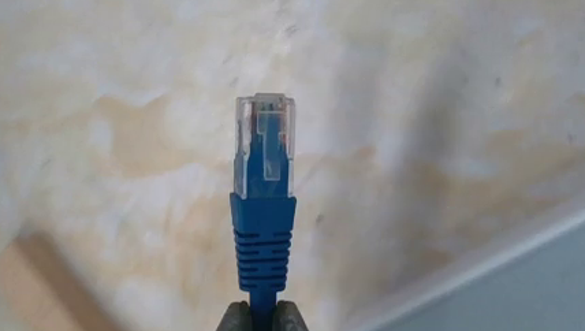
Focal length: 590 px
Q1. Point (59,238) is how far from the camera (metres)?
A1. 0.227

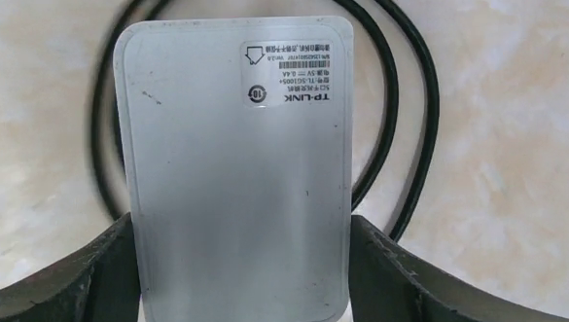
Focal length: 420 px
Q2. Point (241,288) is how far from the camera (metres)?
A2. 0.129

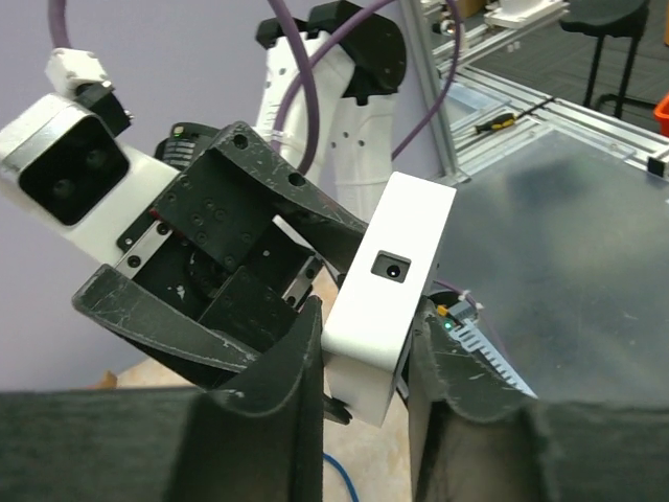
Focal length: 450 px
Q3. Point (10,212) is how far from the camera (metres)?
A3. 0.666

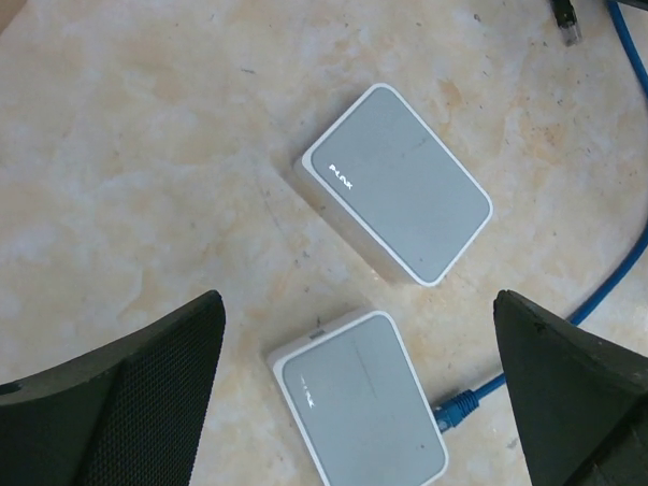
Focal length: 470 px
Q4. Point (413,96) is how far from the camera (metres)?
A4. 0.282

